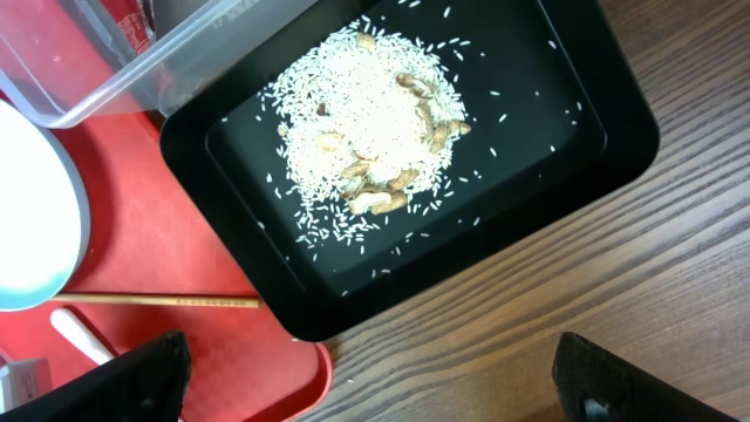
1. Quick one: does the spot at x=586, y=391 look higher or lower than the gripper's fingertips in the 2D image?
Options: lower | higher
lower
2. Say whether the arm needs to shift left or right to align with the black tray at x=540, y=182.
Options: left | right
right
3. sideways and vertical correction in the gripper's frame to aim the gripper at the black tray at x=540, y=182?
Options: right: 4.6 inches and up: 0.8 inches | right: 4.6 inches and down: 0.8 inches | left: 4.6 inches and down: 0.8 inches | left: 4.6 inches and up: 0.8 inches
right: 4.6 inches and down: 0.8 inches
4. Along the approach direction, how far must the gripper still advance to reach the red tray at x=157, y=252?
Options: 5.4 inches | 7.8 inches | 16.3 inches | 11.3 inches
7.8 inches
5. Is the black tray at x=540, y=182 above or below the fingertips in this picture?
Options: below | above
above
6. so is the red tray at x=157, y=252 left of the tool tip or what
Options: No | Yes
Yes
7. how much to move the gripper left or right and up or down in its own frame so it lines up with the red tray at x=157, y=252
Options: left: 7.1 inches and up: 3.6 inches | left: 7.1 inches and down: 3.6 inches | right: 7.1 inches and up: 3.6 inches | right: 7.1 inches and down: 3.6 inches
left: 7.1 inches and down: 3.6 inches
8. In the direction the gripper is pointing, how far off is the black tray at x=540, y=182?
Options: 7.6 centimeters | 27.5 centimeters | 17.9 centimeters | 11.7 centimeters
17.9 centimeters
